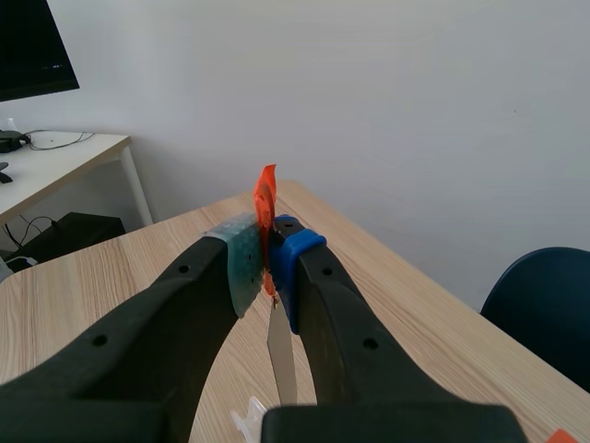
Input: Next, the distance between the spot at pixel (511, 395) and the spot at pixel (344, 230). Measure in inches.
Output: 14.6 in
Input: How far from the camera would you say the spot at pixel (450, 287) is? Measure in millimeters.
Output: 1173 mm
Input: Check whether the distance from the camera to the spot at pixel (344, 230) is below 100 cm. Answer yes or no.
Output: Yes
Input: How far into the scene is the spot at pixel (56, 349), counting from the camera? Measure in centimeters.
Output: 49.7 cm
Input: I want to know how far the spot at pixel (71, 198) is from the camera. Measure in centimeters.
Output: 130.8 cm
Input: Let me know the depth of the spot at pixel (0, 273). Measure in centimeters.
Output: 99.7 cm
